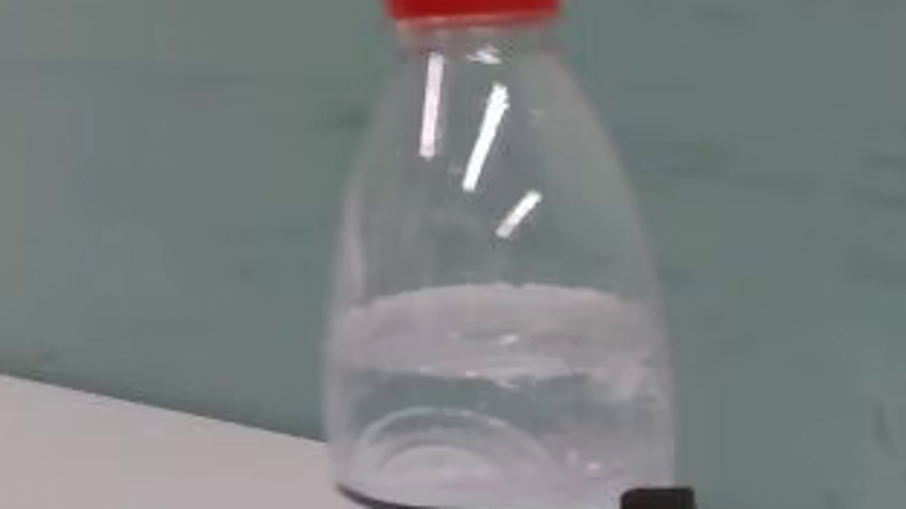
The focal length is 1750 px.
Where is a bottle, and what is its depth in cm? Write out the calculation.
Position in the image: (496, 420)
Edge pixels: (325, 423), (672, 423)
Apparent span = 672 - 325 = 347 px
Actual span ≈ 6.2 cm
Distance from the camera = focal length · actual span / apparent span = 1750 · 6.2 / 347 = 31.3 cm
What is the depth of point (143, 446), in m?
0.776
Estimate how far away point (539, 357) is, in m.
0.299
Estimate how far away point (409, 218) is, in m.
0.302
